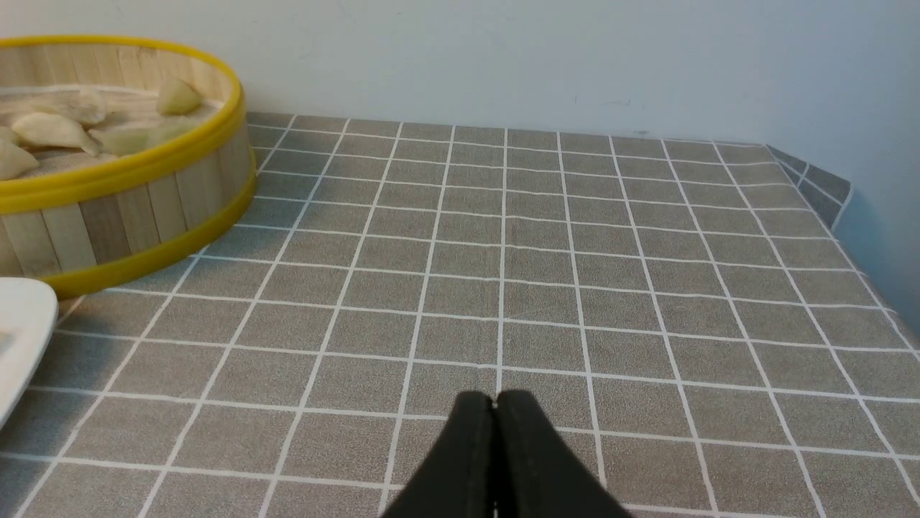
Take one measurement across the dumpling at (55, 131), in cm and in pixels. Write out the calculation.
True size ≈ 5.1 cm
Edges: (12, 125), (89, 137)
Size in pixels = √((89 − 12)² + (137 − 125)²) = 78 px
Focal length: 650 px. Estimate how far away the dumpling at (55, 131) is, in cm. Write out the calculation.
Depth = focal length × true size / size in pixels = 650 × 5.1 / 78 = 42.5 cm
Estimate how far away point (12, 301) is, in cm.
33.5
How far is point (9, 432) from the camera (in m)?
0.296
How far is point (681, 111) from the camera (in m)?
0.579
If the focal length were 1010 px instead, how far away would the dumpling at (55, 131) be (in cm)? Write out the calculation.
Depth = focal length × true size / size in pixels = 1010 × 5.1 / 78 = 66.0 cm
